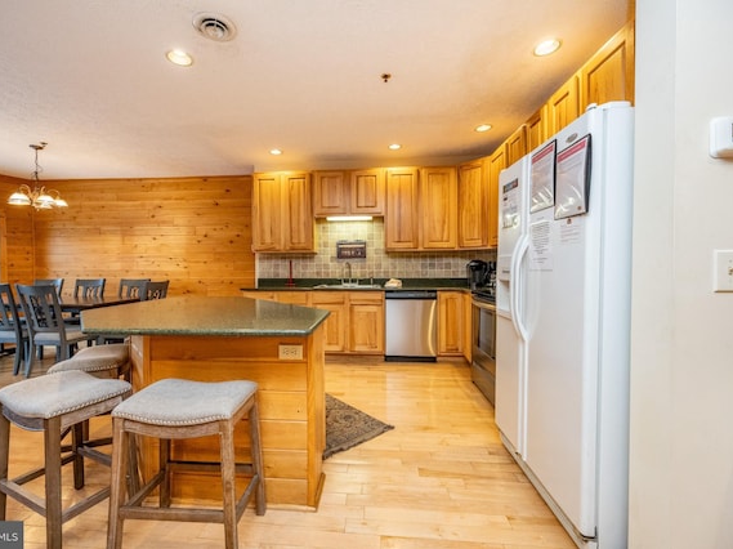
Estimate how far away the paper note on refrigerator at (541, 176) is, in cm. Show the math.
Edge pixels: (542, 145), (540, 210)
True span ~ 30.2 cm
Span in the image = sqrt((542 - 540)**2 + (210 - 145)**2) = 65 px
Focal length ~ 340 px
Distance from the camera = focal length * true span / span in the image = 340 * 30.2 / 65 = 158.0 cm
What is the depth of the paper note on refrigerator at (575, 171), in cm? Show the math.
Edge pixels: (573, 140), (571, 217)
True span ~ 30.1 cm
Span in the image = sqrt((573 - 571)**2 + (217 - 140)**2) = 77 px
Distance from the camera = focal length * true span / span in the image = 340 * 30.1 / 77 = 132.9 cm
